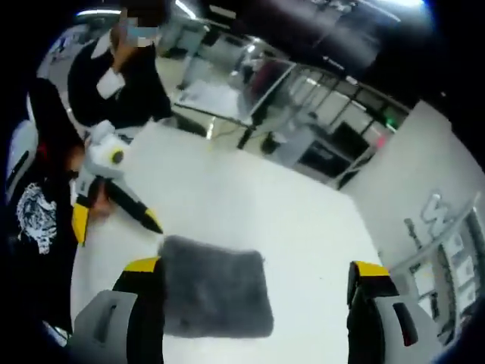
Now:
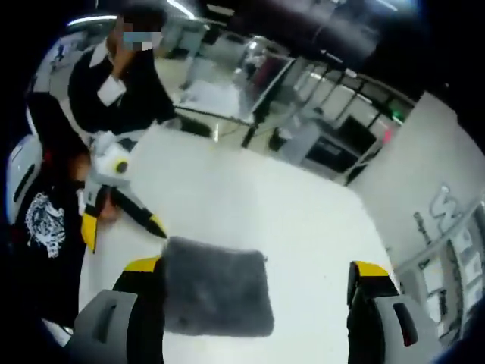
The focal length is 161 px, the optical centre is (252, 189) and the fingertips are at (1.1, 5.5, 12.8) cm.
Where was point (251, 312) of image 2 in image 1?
[252, 312]
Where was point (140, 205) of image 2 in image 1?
[135, 199]
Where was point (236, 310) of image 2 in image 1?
[237, 311]
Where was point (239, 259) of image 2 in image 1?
[239, 259]
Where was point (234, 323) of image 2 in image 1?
[235, 324]
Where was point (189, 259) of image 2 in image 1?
[189, 259]
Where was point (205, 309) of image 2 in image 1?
[205, 309]
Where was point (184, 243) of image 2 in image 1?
[184, 242]
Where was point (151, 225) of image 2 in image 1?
[145, 219]
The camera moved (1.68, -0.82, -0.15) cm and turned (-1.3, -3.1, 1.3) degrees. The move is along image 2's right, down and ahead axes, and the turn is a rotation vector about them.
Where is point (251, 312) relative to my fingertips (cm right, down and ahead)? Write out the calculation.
Match in image 1: (252, 312)
Lens distortion: too large to triangulate
Estimated depth ≈ 20.4 cm
Right of the camera ≈ -0.2 cm
Down from the camera ≈ 19.7 cm
From the fingertips = (right, down, depth) − fingertips = (-0.2, 19.7, 20.4) − (1.1, 5.5, 12.8) = (-1.3, 14.2, 7.6) cm
Between the fingers? no
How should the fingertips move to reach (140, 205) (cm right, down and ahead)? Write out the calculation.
Match in image 1: (135, 199)
Lens distortion: too large to triangulate
Estimated depth ≈ 25.1 cm
Right of the camera ≈ -21.4 cm
Down from the camera ≈ 3.1 cm
From the fingertips = (right, down, depth) − fingertips = (-21.4, 3.1, 25.1) − (1.1, 5.5, 12.8) = (-22.5, -2.4, 12.3) cm
Between the fingers? no
